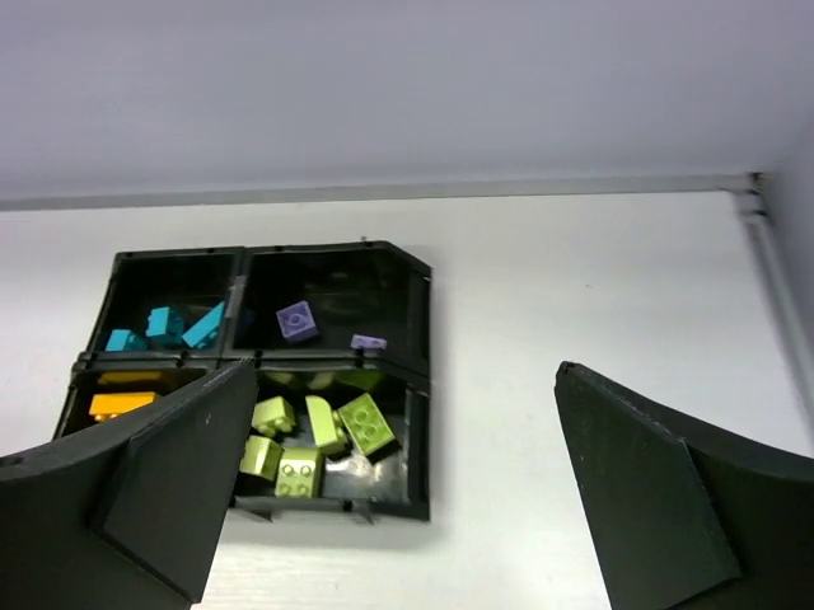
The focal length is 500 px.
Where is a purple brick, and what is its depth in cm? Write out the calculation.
Pixel: (298, 327)
Opposite edges: (280, 329), (312, 317)
Apparent span = sqrt((312 - 280)**2 + (329 - 317)**2) = 34 px
Actual span ~ 3.4 cm
Distance = focal length * actual span / apparent span = 500 * 3.4 / 34 = 50.0 cm
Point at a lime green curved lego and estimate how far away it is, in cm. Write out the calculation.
Pixel: (326, 425)
Opposite edges: (316, 397), (335, 452)
Apparent span = sqrt((335 - 316)**2 + (452 - 397)**2) = 58 px
Actual span ~ 5.1 cm
Distance = focal length * actual span / apparent span = 500 * 5.1 / 58 = 44.0 cm
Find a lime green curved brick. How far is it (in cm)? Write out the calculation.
Pixel: (365, 425)
Opposite edges: (352, 402), (379, 448)
Apparent span = sqrt((379 - 352)**2 + (448 - 402)**2) = 53 px
Actual span ~ 4.7 cm
Distance = focal length * actual span / apparent span = 500 * 4.7 / 53 = 44.3 cm
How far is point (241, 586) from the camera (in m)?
0.41
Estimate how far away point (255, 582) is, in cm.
41.1
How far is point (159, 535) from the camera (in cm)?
9.5
